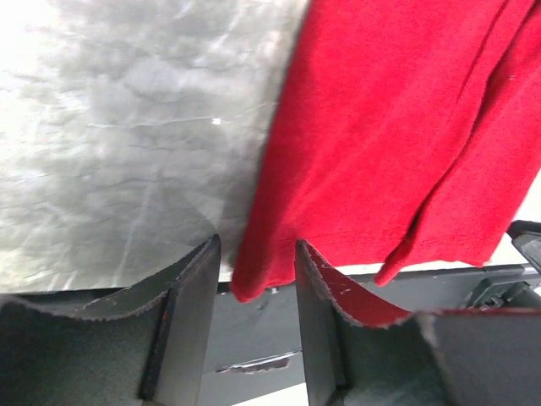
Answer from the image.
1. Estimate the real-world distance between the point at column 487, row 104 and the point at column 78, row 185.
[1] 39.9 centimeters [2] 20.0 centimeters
[2] 20.0 centimeters
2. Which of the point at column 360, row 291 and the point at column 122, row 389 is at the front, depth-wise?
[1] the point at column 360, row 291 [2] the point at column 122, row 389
[2] the point at column 122, row 389
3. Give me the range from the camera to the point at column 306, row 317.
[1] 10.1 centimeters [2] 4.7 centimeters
[1] 10.1 centimeters
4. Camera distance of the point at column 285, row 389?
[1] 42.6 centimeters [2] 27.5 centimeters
[2] 27.5 centimeters
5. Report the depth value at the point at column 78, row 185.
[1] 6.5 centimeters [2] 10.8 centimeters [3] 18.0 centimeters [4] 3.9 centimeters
[2] 10.8 centimeters
